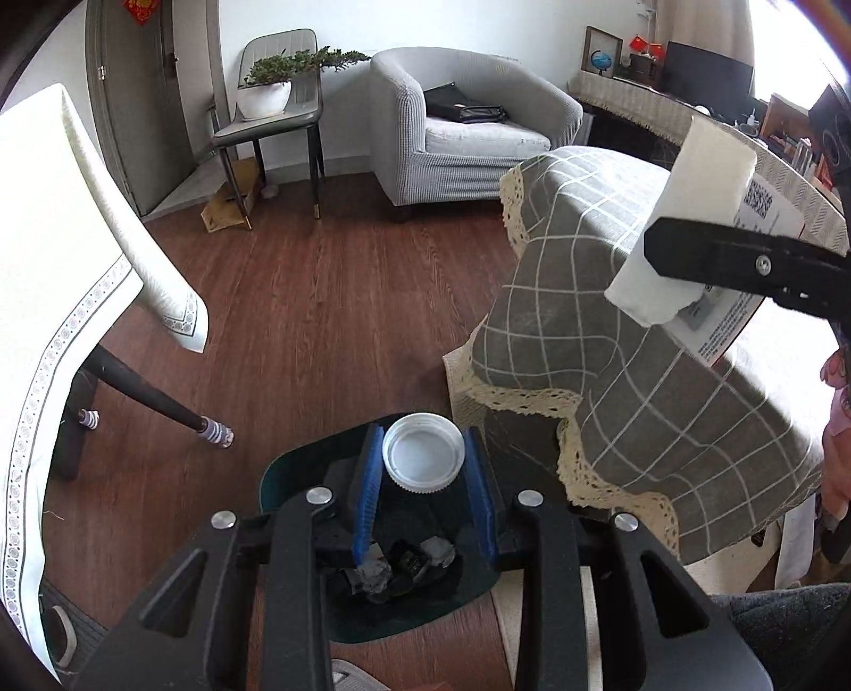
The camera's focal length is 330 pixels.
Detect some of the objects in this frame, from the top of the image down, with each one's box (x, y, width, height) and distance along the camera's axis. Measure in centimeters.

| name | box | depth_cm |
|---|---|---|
| black metal chair | [211, 29, 114, 200] | 89.6 |
| gray armchair | [370, 47, 212, 159] | 87.9 |
| black bag | [424, 83, 85, 41] | 98.0 |
| cardboard box | [201, 157, 59, 76] | 119.5 |

